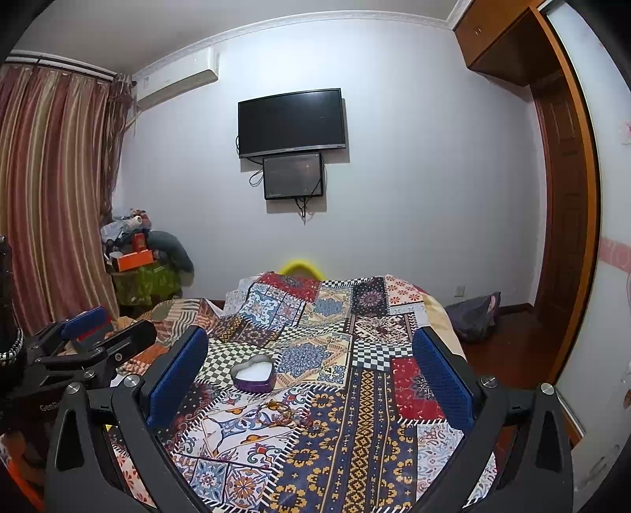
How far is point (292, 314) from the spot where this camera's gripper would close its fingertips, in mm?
732

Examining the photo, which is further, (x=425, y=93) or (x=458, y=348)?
(x=425, y=93)

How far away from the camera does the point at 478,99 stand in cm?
120.3

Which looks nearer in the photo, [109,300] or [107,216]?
[109,300]

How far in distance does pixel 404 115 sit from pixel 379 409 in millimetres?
1702

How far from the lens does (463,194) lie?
1.427 meters

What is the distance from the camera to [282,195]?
61.42 inches

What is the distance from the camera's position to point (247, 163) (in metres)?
1.610

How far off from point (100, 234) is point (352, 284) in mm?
1953

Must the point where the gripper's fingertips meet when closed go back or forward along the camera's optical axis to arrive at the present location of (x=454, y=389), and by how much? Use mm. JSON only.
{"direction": "back", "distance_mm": 59}

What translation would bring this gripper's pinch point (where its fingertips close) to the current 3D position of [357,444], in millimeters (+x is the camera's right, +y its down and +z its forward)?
(65, 208, 122)

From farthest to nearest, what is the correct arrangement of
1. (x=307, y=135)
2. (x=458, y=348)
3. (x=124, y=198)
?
(x=124, y=198), (x=307, y=135), (x=458, y=348)

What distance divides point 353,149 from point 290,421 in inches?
61.56

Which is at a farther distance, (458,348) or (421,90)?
(421,90)

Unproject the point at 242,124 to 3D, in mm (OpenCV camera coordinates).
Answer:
(-450, -949, 1473)

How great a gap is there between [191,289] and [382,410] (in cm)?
194.9

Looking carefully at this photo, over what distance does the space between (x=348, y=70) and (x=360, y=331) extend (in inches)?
66.91

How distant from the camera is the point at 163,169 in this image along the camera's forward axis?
170.4 cm

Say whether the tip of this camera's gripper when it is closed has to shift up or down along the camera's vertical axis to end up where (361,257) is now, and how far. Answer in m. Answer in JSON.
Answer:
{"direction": "up", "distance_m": 0.063}

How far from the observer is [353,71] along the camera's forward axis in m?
1.325

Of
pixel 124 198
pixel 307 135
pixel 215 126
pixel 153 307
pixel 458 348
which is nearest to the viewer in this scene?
pixel 458 348

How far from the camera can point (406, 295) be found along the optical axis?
856 mm

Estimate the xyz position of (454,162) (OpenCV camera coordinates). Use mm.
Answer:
(1030, -691, 1383)

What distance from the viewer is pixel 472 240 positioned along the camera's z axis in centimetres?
149.6

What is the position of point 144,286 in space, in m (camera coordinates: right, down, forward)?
(-1.161, 0.184, 1.460)

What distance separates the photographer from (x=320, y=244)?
1684 mm

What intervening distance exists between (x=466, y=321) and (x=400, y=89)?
1670mm
